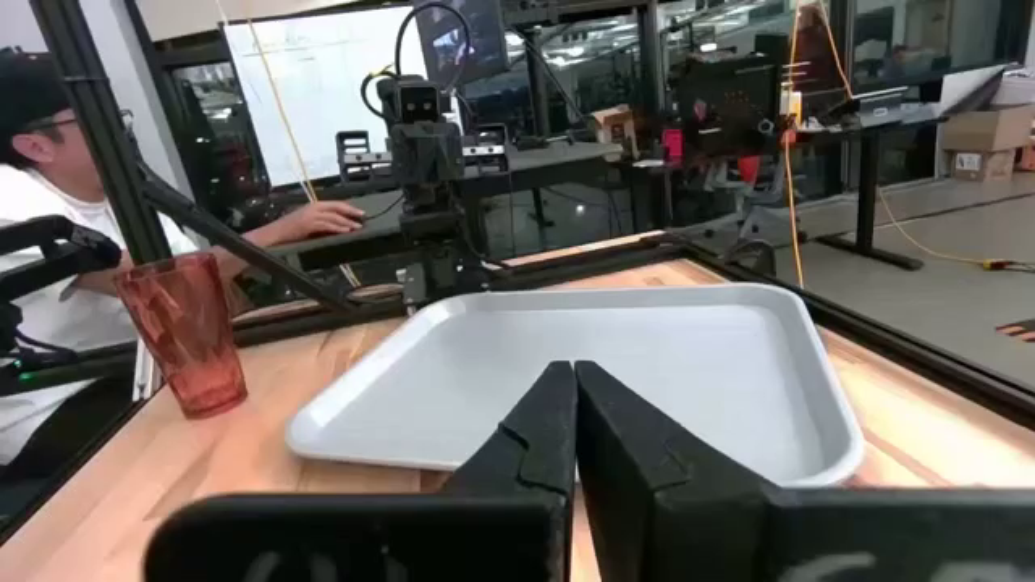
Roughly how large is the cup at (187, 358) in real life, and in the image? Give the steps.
Actual size ≈ 16.4 cm
Edge pixels: (162, 262), (203, 417)
Size in the image = √((203 - 162)² + (417 - 262)²) = 160 px
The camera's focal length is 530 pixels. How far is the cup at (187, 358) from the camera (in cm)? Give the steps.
Depth = focal length × actual size / size in the image = 530 × 16.4 / 160 = 54.3 cm
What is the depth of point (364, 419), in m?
0.489
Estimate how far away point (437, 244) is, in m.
0.740
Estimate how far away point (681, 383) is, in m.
0.468
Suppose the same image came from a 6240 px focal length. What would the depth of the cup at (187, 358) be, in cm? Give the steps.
Depth = focal length × actual size / size in the image = 6240 × 16.4 / 160 = 639.6 cm
